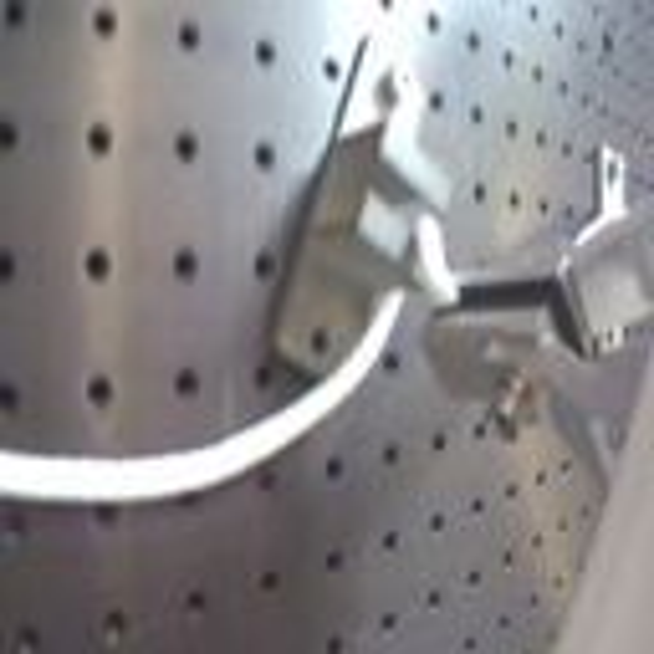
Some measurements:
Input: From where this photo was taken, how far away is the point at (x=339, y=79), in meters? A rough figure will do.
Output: About 0.17 meters.
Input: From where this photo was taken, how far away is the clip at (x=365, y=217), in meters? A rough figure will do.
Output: About 0.14 meters.
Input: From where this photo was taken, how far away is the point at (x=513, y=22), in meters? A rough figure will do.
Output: About 0.23 meters.
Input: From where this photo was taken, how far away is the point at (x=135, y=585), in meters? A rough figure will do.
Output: About 0.13 meters.
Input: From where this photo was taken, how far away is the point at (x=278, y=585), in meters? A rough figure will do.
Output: About 0.16 meters.
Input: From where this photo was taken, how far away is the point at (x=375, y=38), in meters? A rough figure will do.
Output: About 0.17 meters.
